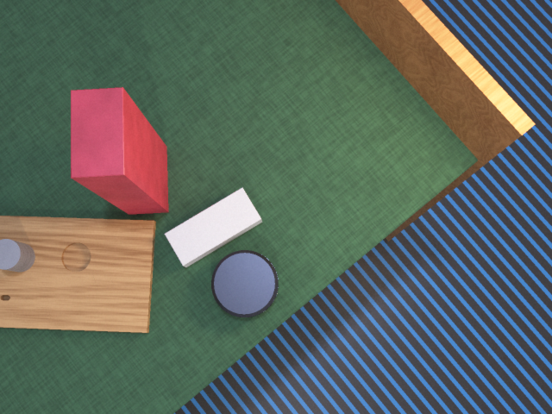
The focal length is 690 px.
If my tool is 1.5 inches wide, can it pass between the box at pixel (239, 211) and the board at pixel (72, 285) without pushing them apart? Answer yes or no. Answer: No.
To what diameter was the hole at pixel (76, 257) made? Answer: 1.5 inches.
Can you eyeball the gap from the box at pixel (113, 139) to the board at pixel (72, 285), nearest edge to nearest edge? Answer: 0.3 inches.
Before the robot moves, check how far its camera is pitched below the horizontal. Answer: 81 deg.
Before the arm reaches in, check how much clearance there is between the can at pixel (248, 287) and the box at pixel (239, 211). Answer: 0.7 inches.
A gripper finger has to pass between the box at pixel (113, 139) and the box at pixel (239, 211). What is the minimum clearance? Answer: 1.1 inches.
